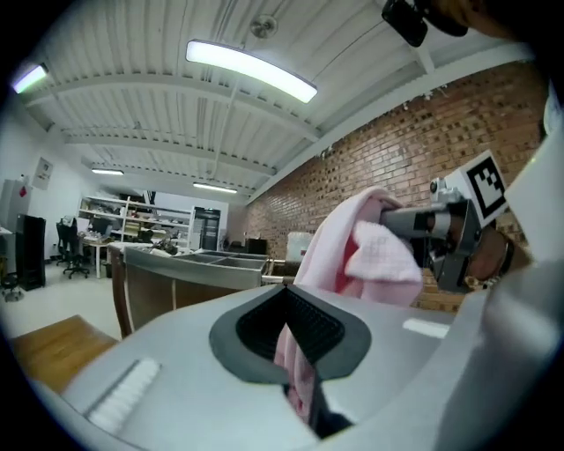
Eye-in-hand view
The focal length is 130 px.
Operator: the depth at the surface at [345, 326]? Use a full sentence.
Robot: The estimated depth of the surface at [345, 326] from the camera is 5.2 centimeters.
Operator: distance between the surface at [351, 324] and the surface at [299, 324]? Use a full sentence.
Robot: The real-world distance between the surface at [351, 324] and the surface at [299, 324] is approximately 4.9 centimeters.
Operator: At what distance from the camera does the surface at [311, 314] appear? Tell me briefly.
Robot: The surface at [311, 314] sits 7.7 centimeters from the camera.
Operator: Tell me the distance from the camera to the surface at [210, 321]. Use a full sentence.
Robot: The surface at [210, 321] lies at roughly 5.4 centimeters from the camera.
